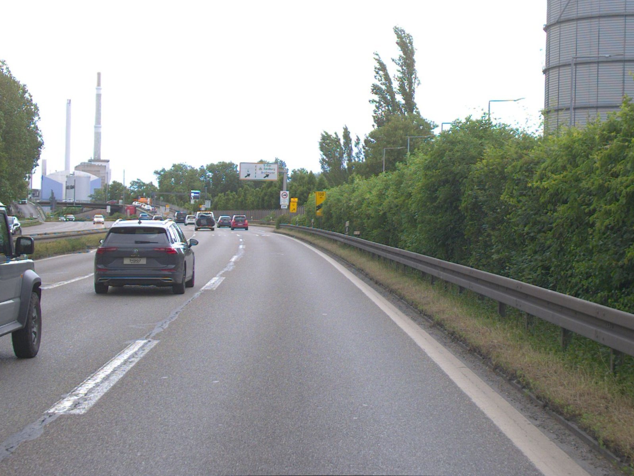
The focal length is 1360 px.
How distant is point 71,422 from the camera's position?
10337mm

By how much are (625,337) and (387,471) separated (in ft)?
10.8

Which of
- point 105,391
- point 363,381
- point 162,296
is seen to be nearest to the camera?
point 105,391

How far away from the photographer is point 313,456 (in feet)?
28.8

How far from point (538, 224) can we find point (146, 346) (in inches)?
231

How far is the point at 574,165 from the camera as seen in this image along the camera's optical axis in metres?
15.9

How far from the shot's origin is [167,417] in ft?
34.2

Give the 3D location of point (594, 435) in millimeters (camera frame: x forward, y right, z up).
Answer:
(9200, 1880, -1330)

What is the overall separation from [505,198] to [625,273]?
9.02 metres

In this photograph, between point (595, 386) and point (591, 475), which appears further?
point (595, 386)

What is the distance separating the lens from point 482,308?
19185 mm

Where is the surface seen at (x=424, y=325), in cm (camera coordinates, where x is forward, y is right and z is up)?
(1963, 156, -125)

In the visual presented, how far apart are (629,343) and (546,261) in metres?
7.55

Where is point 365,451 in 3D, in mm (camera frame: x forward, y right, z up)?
(8954, 318, -1397)

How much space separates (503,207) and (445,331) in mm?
4191

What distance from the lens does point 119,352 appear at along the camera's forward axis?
15211 millimetres

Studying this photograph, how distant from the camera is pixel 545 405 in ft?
35.8

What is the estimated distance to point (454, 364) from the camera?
14.3 m

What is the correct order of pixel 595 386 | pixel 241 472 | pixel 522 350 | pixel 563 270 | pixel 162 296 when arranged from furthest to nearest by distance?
1. pixel 162 296
2. pixel 563 270
3. pixel 522 350
4. pixel 595 386
5. pixel 241 472

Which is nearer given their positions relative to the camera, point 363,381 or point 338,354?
point 363,381

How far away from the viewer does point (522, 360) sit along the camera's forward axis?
1339cm

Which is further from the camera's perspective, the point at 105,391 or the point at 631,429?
the point at 105,391

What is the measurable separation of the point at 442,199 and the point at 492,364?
13.6m
